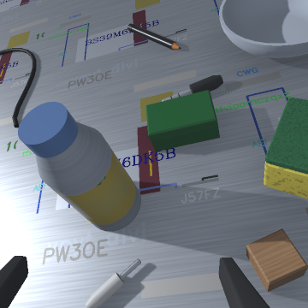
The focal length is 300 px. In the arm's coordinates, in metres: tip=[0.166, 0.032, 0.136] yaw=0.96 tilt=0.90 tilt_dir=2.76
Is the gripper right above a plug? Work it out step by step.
Plug: at (110, 286)
Spot straight below the gripper: (174, 303)
Error right in the image ~ -0.042 m
Error up in the image ~ 0.010 m
Image right, in the arm's axes = (cos(yaw), sin(yaw)) = (cos(0.96), sin(0.96)) = (0.574, 0.819)
Image up, in the arm's axes = (-sin(yaw), cos(yaw)) = (-0.819, 0.574)
Move = error right * image right + error up * image up = -0.042 * (0.574, 0.819) + 0.010 * (-0.819, 0.574) = (-0.032, -0.029) m
New position = tip + move = (0.166, 0.032) + (-0.032, -0.029) = (0.134, 0.003) m
Length of the move = sqrt((-0.032)**2 + (-0.029)**2) = 0.043 m
Lined up (within 0.02 m)? 0.043 >= 0.02, so no
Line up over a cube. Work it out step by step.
Cube: at (275, 260)
Spot straight below the gripper: (174, 303)
Error right in the image ~ 0.065 m
Error up in the image ~ 0.016 m
Image right, in the arm's axes = (cos(yaw), sin(yaw)) = (cos(0.96), sin(0.96)) = (0.574, 0.819)
Image up, in the arm's axes = (-sin(yaw), cos(yaw)) = (-0.819, 0.574)
Move = error right * image right + error up * image up = 0.065 * (0.574, 0.819) + 0.016 * (-0.819, 0.574) = (0.024, 0.062) m
New position = tip + move = (0.166, 0.032) + (0.024, 0.062) = (0.190, 0.094) m
Length of the move = sqrt(0.024**2 + 0.062**2) = 0.066 m
Lined up before the move (within 0.02 m)? 0.066 >= 0.02, so no
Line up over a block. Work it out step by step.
Block: at (182, 121)
Spot straight below the gripper: (174, 303)
Error right in the image ~ 0.018 m
Error up in the image ~ 0.130 m
Image right, in the arm's axes = (cos(yaw), sin(yaw)) = (cos(0.96), sin(0.96)) = (0.574, 0.819)
Image up, in the arm's axes = (-sin(yaw), cos(yaw)) = (-0.819, 0.574)
Move = error right * image right + error up * image up = 0.018 * (0.574, 0.819) + 0.130 * (-0.819, 0.574) = (-0.096, 0.089) m
New position = tip + move = (0.166, 0.032) + (-0.096, 0.089) = (0.070, 0.121) m
Length of the move = sqrt((-0.096)**2 + 0.089**2) = 0.131 m
Lined up before the move (within 0.02 m)? 0.131 >= 0.02, so no
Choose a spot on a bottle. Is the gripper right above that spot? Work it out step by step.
Bottle: at (80, 167)
Spot straight below the gripper: (174, 303)
Error right in the image ~ -0.035 m
Error up in the image ~ 0.061 m
Image right, in the arm's axes = (cos(yaw), sin(yaw)) = (cos(0.96), sin(0.96)) = (0.574, 0.819)
Image up, in the arm's axes = (-sin(yaw), cos(yaw)) = (-0.819, 0.574)
Move = error right * image right + error up * image up = -0.035 * (0.574, 0.819) + 0.061 * (-0.819, 0.574) = (-0.070, 0.006) m
New position = tip + move = (0.166, 0.032) + (-0.070, 0.006) = (0.096, 0.038) m
Length of the move = sqrt((-0.070)**2 + 0.006**2) = 0.070 m
Lined up (within 0.02 m)? 0.070 >= 0.02, so no
